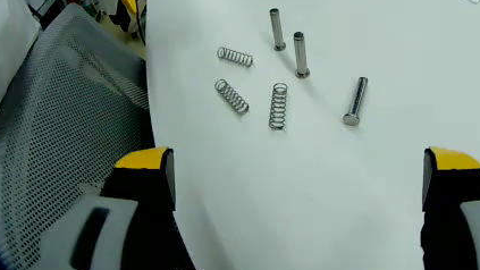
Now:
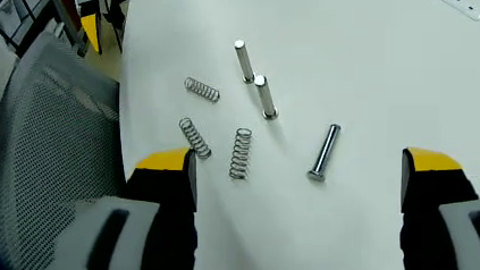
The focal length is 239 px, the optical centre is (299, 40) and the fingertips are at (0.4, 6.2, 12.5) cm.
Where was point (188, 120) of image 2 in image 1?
[224, 82]
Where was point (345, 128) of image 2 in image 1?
[371, 81]
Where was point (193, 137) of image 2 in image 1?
[230, 97]
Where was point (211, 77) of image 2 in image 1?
[243, 46]
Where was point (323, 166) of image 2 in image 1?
[357, 109]
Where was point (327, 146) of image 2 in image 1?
[358, 94]
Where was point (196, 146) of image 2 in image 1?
[234, 104]
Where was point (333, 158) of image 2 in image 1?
[363, 105]
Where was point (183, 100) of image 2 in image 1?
[216, 66]
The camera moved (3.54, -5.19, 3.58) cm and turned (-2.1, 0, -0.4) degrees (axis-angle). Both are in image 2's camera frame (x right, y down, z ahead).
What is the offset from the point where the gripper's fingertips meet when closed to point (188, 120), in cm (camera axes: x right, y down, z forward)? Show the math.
Same point in image 1: (224, 82)
Lens distortion: too large to triangulate
Depth by eye ≈ 24.0 cm
Right of the camera ≈ -12.6 cm
Down from the camera ≈ 9.1 cm
From the fingertips = (right, down, depth) - fingertips = (-12.6, 9.1, 24.0) - (0.4, 6.2, 12.5) = (-13.0, 2.9, 11.5) cm
Between the fingers? no
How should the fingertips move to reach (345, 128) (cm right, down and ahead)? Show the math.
Same point in image 1: (371, 81)
Lens distortion: too large to triangulate
Depth by eye ≈ 23.2 cm
Right of the camera ≈ 4.7 cm
Down from the camera ≈ 9.1 cm
From the fingertips = (right, down, depth) - fingertips = (4.7, 9.1, 23.2) - (0.4, 6.2, 12.5) = (4.3, 2.9, 10.7) cm
Between the fingers? no
